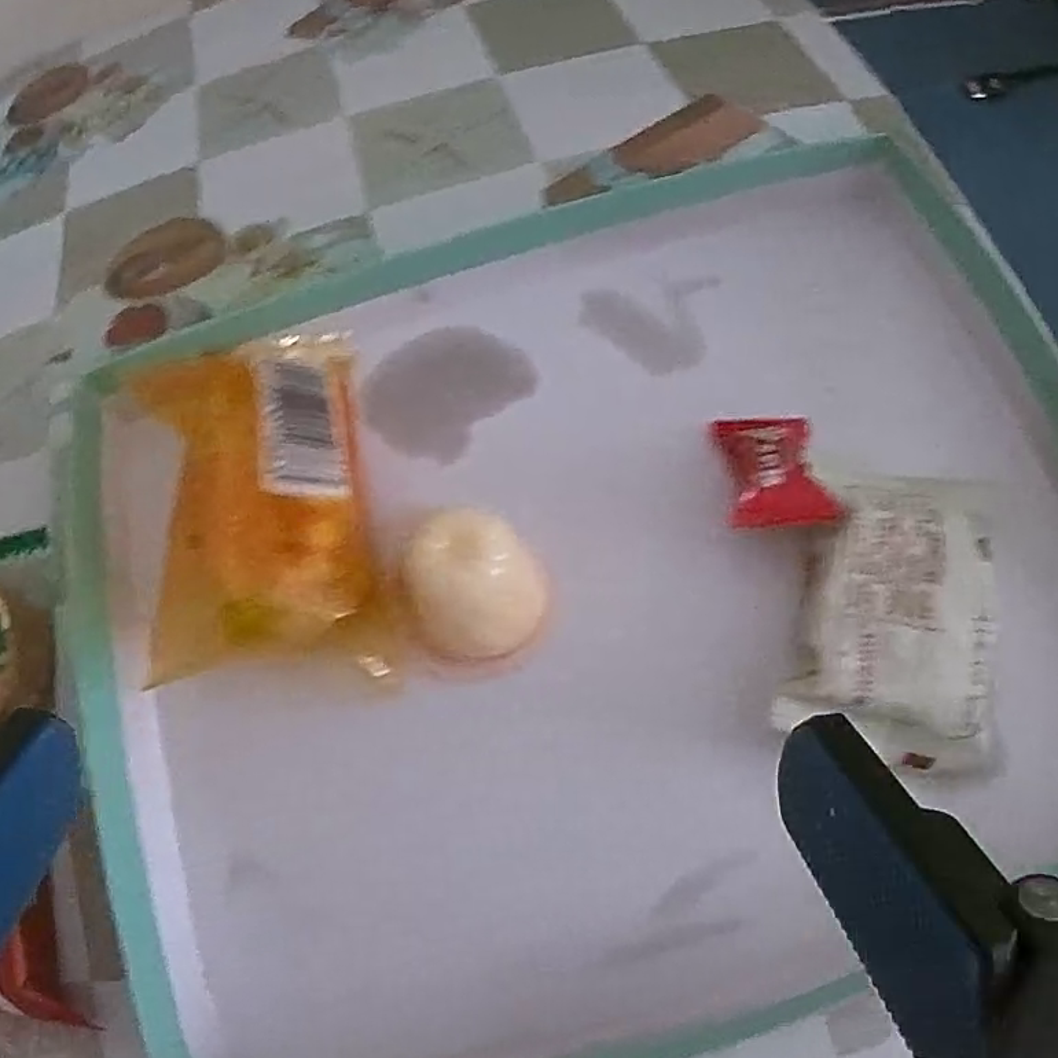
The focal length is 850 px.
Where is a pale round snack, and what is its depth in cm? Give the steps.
Position in the image: (477, 587)
Edges: (398, 604), (541, 566)
Apparent span = √((541 - 398)² + (604 - 566)²) = 148 px
True span ≈ 3.7 cm
Depth = focal length · true span / apparent span = 850 · 3.7 / 148 = 21.2 cm
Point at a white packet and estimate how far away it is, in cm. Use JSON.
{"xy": [903, 601], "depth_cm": 18.9}
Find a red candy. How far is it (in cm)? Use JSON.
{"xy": [772, 473], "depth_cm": 21.0}
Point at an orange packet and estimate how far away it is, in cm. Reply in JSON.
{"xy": [264, 518], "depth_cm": 20.9}
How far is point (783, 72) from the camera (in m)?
0.302
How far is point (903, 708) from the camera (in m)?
0.177
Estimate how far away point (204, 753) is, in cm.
22.7
